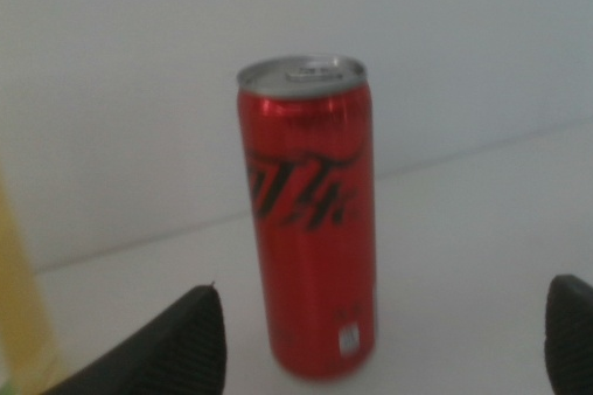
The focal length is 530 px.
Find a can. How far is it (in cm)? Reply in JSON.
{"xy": [309, 208], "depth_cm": 21.2}
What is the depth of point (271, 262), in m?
0.234
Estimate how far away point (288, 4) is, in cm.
35.9
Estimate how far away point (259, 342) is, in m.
0.296
